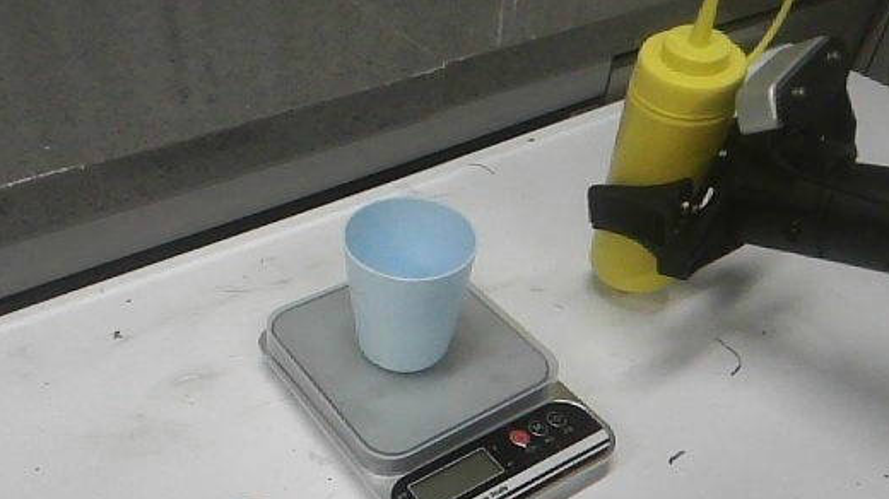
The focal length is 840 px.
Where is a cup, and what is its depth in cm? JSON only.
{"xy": [409, 245], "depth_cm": 49.8}
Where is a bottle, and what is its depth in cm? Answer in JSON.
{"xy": [689, 67], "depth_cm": 46.8}
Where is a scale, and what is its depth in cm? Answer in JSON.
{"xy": [462, 441], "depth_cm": 48.3}
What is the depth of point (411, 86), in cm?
66.7
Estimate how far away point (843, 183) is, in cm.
45.7
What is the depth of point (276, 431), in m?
0.515
